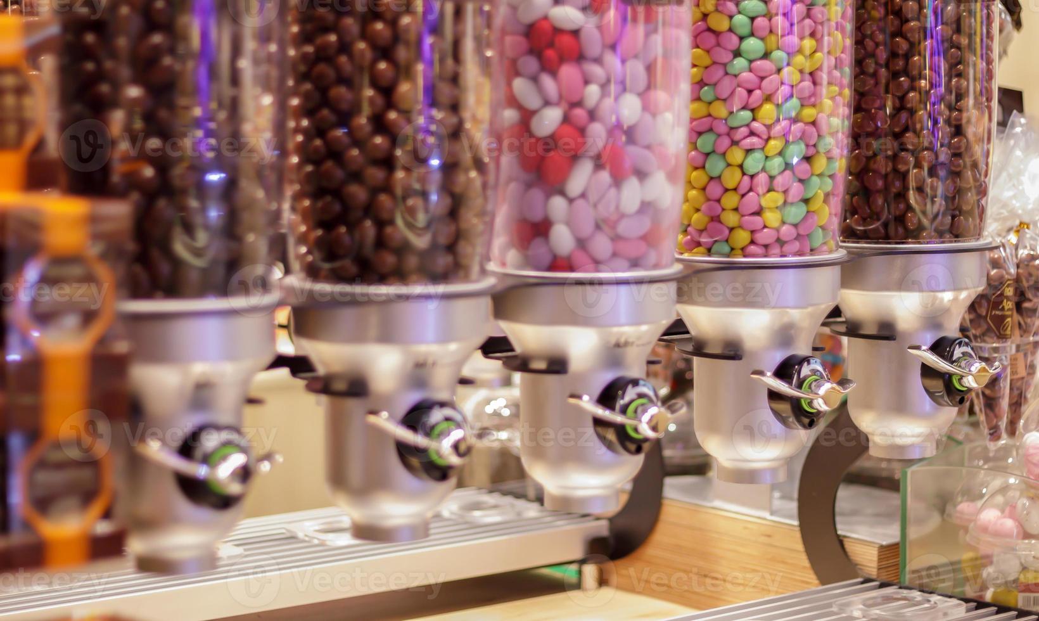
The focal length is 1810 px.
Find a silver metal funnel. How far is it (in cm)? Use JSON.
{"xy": [190, 425], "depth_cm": 112.9}
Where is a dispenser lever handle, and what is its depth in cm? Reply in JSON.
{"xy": [640, 424], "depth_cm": 131.0}
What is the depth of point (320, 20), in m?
1.217
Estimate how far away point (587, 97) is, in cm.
130.8
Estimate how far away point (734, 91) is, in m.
1.467
